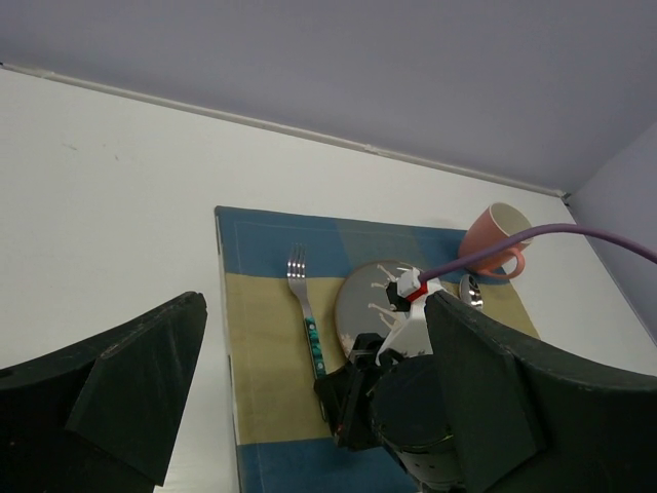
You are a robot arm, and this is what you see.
side-to-side offset of the fork at (306, 308) from fingertips
Answer in a sentence.
Laterally, the fork at (306, 308) lies away from the gripper tips by 2.4 cm to the left.
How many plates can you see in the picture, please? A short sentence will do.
There is one plate in the picture.
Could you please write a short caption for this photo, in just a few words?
Robot gripper over a place setting
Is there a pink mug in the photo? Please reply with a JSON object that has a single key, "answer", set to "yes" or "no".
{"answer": "yes"}
